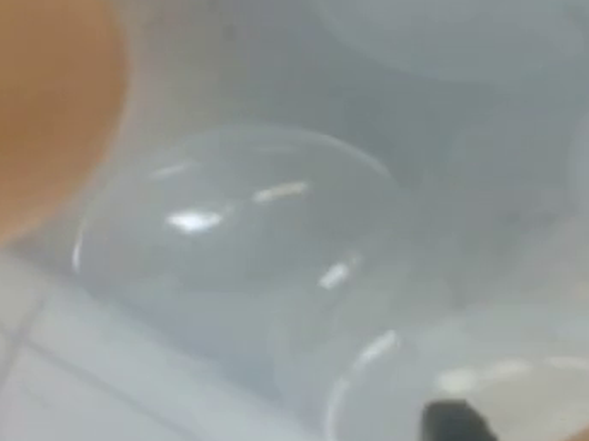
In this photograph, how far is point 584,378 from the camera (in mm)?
166

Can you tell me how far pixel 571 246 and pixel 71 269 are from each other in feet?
0.252

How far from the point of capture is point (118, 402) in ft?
0.561

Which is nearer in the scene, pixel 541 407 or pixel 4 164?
pixel 4 164

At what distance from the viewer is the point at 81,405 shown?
0.171m

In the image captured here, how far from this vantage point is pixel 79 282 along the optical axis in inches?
6.36

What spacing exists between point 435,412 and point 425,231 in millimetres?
51

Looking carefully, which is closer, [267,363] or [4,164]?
[4,164]

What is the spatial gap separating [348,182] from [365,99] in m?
0.013

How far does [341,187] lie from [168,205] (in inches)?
1.03

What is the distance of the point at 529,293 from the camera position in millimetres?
161

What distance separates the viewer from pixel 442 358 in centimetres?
16.5

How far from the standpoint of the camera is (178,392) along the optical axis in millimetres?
170

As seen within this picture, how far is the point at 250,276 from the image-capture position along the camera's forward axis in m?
0.161

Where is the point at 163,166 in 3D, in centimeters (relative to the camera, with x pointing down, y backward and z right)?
(-0.8, -15.4, -1.9)

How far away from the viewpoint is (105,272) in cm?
16.1

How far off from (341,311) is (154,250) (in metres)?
0.031

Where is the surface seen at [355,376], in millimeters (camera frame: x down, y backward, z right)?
(26, -168, 10)

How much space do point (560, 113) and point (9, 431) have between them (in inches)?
4.04

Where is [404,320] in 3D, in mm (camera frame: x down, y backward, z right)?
(16, -163, 18)
